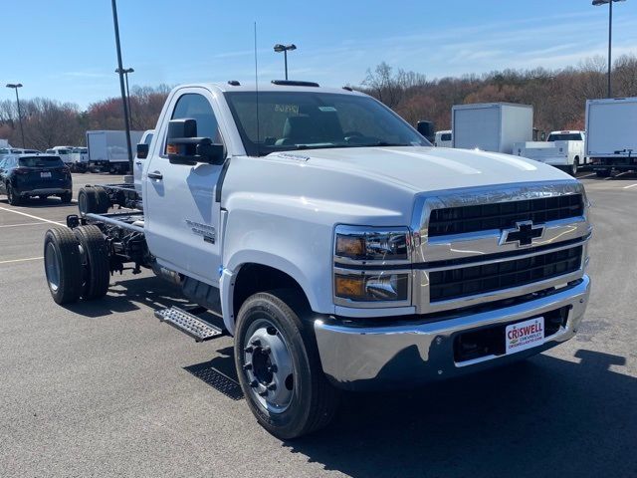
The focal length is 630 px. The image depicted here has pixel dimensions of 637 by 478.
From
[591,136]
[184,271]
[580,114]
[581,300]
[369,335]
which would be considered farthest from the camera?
[580,114]

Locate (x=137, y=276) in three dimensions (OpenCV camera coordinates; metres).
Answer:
(-2.55, 0.53, 8.93)

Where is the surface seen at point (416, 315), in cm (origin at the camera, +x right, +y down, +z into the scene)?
(51, 39, 329)

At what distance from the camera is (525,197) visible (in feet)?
11.7

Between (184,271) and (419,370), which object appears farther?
(184,271)

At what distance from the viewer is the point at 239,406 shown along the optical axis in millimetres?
4387

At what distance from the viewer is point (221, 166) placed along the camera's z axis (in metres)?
4.44

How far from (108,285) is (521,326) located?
5.43 metres

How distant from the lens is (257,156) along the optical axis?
433cm

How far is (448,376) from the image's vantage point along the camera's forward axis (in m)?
3.35

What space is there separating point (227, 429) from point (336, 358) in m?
1.18

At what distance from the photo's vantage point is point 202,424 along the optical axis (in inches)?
163

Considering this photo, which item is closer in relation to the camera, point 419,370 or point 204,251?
point 419,370

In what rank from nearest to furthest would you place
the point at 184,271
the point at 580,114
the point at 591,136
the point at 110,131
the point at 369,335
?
the point at 369,335 → the point at 184,271 → the point at 591,136 → the point at 110,131 → the point at 580,114

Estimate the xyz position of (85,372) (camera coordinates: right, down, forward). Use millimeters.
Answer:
(-1897, 1088, 5148)

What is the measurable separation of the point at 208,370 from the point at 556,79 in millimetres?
79463

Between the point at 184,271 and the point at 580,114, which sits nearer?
the point at 184,271

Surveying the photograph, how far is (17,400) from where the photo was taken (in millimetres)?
4637

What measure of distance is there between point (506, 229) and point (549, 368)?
1988 millimetres

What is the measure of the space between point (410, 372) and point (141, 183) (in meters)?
3.49

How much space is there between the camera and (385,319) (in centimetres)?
328

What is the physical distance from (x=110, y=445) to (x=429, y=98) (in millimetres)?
77214

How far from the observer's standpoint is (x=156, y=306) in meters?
7.25
